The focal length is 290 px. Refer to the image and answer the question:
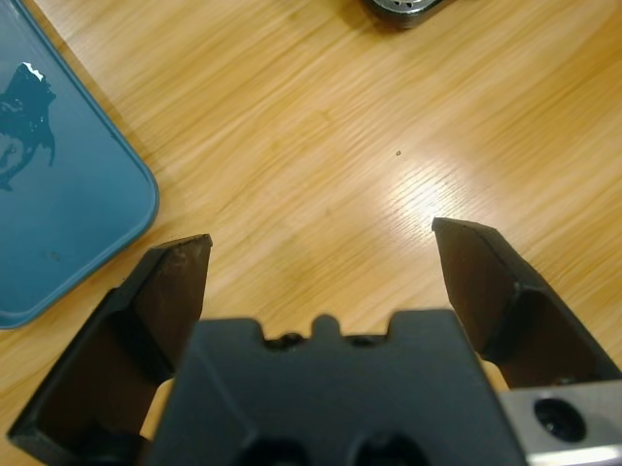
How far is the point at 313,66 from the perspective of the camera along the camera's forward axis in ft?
0.685

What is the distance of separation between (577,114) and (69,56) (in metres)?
0.384

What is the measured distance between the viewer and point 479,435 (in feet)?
0.131

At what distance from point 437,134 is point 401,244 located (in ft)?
0.285

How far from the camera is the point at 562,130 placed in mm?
222

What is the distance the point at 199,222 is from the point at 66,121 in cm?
11.6

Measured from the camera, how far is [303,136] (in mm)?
213

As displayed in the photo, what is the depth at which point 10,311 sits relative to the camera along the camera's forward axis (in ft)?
0.692

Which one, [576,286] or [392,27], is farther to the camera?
[576,286]

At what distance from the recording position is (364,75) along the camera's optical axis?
21.1 centimetres

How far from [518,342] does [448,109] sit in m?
0.196

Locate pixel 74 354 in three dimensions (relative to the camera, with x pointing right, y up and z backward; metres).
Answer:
(-0.052, -0.022, -0.061)

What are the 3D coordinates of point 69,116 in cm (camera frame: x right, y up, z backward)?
(-17.6, 9.6, -20.1)

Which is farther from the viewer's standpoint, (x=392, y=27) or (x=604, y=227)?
(x=604, y=227)

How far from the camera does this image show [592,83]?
22.0cm

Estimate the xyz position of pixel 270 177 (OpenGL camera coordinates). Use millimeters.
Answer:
(-35, 55, -214)

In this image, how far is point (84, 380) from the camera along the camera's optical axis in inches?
2.42

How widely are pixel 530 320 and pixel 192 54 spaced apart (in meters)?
0.250

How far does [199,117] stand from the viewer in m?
0.208

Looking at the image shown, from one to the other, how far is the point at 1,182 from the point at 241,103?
0.185 meters
